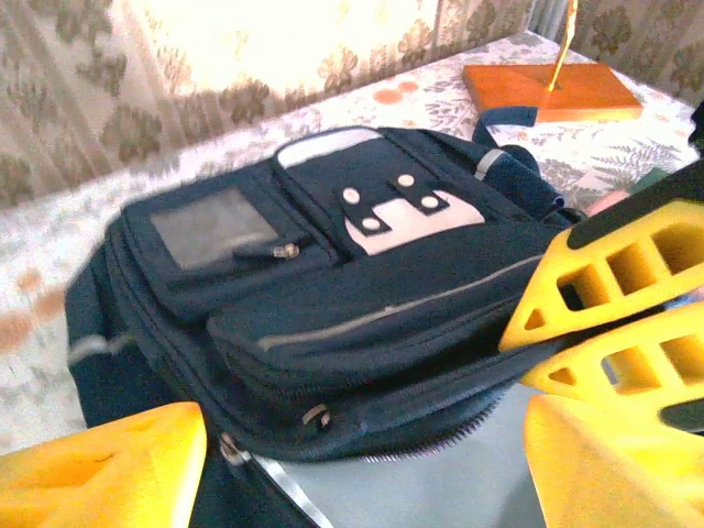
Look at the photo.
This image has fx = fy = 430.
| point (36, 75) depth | 400 mm |
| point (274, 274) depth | 301 mm |
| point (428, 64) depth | 647 mm |
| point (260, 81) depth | 537 mm |
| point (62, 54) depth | 401 mm |
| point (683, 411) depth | 95 mm |
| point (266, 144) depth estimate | 513 mm |
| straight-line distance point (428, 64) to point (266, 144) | 301 mm |
